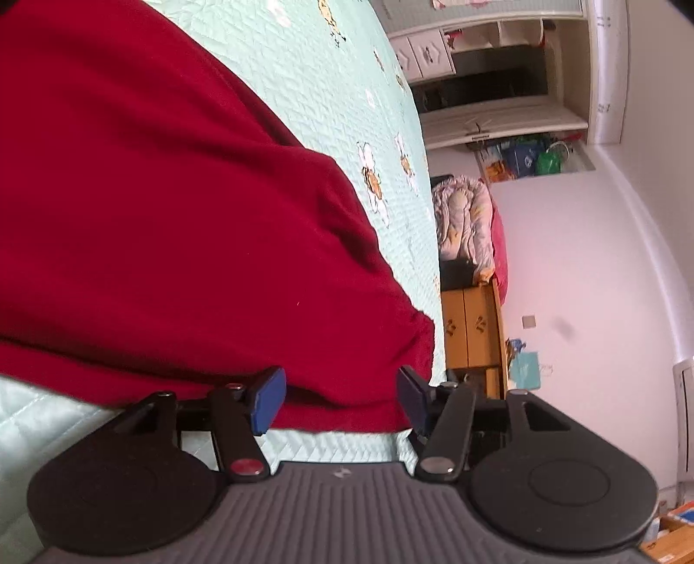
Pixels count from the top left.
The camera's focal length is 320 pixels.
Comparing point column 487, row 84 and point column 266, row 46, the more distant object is point column 487, row 84.
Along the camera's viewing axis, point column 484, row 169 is 2.61 meters out.
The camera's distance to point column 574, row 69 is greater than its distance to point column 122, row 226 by 1.69 meters.
